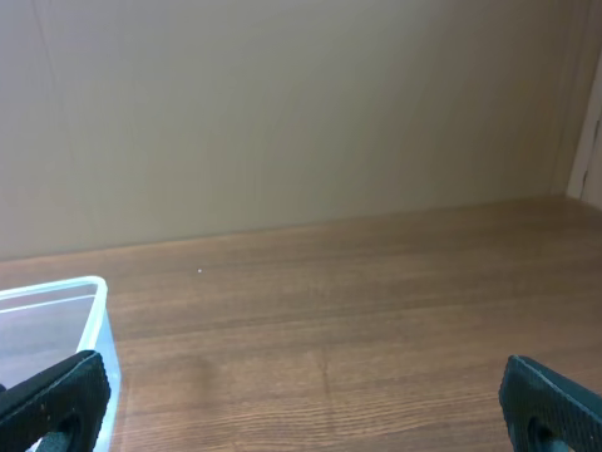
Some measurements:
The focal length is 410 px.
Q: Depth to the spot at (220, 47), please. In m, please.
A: The spot at (220, 47) sits about 0.526 m away.
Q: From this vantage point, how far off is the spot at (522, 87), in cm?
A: Approximately 60.4 cm.
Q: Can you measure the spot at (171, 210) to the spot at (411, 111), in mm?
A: My estimate is 387 mm.
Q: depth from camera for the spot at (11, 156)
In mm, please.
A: The camera is 548 mm from the spot at (11, 156).
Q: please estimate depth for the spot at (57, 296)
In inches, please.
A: Somewhere near 13.0 in.
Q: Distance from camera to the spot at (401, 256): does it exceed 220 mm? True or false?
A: true
